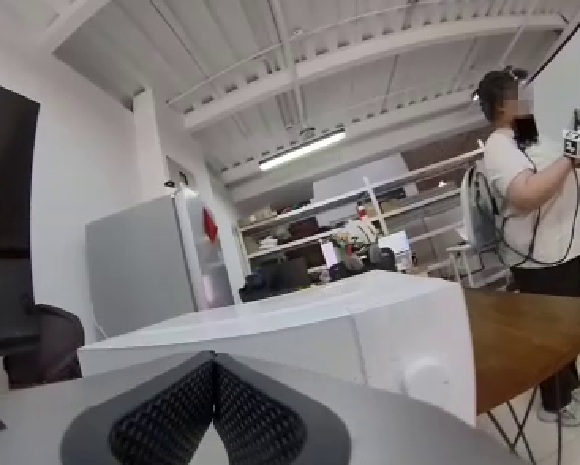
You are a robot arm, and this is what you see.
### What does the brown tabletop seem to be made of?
Wood

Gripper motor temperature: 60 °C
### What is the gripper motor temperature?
The gripper motor temperature is 60 °C.

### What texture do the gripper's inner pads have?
A bumpy, grid-like texture

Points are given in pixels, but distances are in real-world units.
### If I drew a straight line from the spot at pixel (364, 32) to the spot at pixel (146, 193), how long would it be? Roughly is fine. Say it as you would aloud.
two hundred fifty-three centimetres

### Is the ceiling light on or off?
The ceiling light is on.

